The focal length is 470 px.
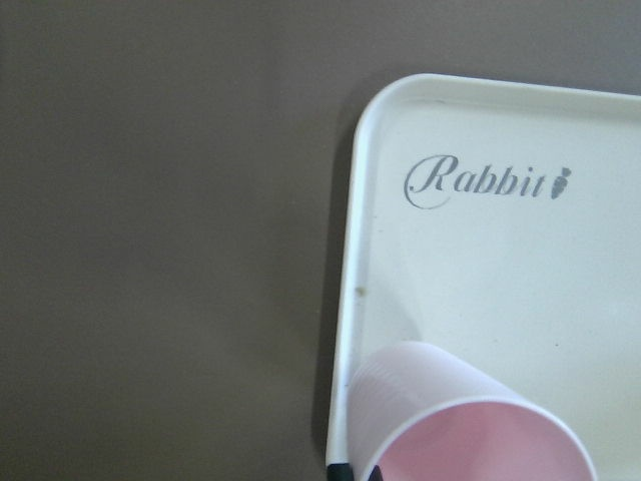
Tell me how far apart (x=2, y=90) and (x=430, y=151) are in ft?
0.657

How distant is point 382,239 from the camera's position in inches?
9.21

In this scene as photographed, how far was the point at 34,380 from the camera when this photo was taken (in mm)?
221

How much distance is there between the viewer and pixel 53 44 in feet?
0.684

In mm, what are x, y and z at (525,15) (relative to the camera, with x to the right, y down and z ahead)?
(102, -114, 233)

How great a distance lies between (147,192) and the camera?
0.219 metres

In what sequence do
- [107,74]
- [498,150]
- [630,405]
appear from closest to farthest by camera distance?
[107,74] < [498,150] < [630,405]

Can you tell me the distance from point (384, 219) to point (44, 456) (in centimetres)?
20.2

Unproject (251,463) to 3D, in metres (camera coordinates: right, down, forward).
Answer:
(-0.035, 0.112, 0.238)

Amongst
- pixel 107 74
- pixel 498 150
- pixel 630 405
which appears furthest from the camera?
pixel 630 405

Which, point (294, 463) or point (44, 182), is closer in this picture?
point (44, 182)

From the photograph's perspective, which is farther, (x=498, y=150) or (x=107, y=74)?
(x=498, y=150)

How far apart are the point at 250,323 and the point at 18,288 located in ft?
0.357

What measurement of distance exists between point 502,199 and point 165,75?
17.5 cm

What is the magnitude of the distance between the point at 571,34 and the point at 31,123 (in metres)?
0.265

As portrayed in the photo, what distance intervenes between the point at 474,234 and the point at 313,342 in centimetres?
9.8

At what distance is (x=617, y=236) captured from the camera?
0.248 meters

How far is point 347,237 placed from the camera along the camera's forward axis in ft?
0.758

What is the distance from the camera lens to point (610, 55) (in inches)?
9.44

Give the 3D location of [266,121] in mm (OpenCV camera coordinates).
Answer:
(-26, -58, 223)

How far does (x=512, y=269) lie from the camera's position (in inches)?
9.57

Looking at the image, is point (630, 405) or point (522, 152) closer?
point (522, 152)

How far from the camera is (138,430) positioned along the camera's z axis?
0.753ft
